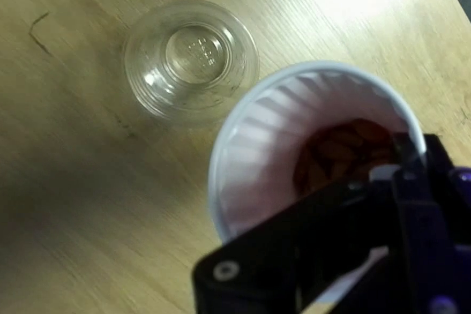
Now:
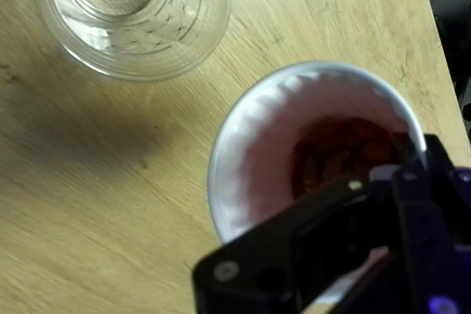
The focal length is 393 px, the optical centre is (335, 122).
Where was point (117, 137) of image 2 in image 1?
[202, 180]
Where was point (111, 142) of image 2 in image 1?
[197, 183]
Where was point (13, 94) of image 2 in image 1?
[130, 147]
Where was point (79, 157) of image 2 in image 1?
[174, 195]
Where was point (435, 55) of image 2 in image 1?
out of view
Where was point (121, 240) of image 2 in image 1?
hidden
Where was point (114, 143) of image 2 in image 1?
[200, 184]
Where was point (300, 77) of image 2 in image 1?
moved
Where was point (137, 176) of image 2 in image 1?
hidden
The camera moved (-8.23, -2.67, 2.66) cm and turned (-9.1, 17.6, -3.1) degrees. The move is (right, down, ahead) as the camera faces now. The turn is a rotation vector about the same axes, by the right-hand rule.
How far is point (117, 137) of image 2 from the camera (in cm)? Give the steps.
Same point in image 1: (202, 180)
Lens distortion: small
Without the rotation = (202, 180) rotated by (9.1, -17.6, 3.1) degrees = (47, 109)
Parallax in x = 47 - 117 = -70 px
Pixels from centre = 47 - 335 = -288 px
Depth = (focal length * move right - pixels from centre * move ahead) / parallax = (393 * (-8.23) - (-288) * 2.66) / (-70) = (-3234.39 - (-766.08)) / (-70) = -2468.31 / (-70) = 35.3 cm
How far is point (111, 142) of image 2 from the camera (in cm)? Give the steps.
Same point in image 1: (197, 183)
Lens distortion: small
Without the rotation = (197, 183) rotated by (9.1, -17.6, 3.1) degrees = (40, 112)
Parallax in x = 40 - 111 = -71 px
Pixels from centre = 40 - 335 = -295 px
Depth = (focal length * move right - pixels from centre * move ahead) / parallax = (393 * (-8.23) - (-295) * 2.66) / (-71) = (-3234.39 - (-784.7)) / (-71) = -2449.69 / (-71) = 34.5 cm
